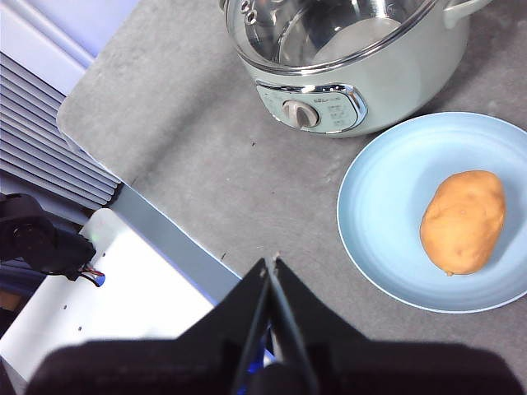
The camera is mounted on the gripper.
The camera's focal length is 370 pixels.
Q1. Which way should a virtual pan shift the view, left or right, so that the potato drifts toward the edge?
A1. Left

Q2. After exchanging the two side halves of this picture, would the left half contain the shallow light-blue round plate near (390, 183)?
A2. Yes

